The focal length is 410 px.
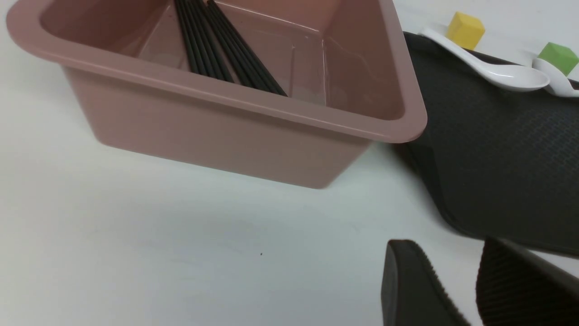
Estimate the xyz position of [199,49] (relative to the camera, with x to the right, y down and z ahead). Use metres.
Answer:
(-0.078, -0.100, 0.347)

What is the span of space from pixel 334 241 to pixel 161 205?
0.383ft

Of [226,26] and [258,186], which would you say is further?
[226,26]

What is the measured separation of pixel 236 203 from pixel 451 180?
0.18 meters

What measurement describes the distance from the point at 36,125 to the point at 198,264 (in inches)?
5.65

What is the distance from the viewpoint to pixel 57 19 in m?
0.22

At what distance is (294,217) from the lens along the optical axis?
283mm

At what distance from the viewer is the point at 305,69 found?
16.32 inches

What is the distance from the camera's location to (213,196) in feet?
0.90

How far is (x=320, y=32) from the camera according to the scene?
0.47 meters

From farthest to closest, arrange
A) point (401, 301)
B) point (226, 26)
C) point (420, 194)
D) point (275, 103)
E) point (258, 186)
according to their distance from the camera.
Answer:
point (226, 26) → point (420, 194) → point (258, 186) → point (275, 103) → point (401, 301)

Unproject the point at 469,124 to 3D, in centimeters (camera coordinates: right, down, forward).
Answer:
(17.5, -4.3, 40.4)

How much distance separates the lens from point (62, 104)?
28.7 centimetres

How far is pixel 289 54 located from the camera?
42.4 centimetres

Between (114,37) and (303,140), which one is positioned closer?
(303,140)

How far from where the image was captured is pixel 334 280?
25.8 cm

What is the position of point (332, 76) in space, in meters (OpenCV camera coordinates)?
(0.040, -0.090, 0.398)

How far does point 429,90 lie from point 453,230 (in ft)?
0.55

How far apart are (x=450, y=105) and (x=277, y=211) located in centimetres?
23.6

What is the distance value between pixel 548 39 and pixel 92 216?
0.68m

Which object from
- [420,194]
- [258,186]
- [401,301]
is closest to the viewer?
[401,301]

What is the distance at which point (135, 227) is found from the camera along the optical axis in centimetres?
24.1

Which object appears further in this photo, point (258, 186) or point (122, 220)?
point (258, 186)
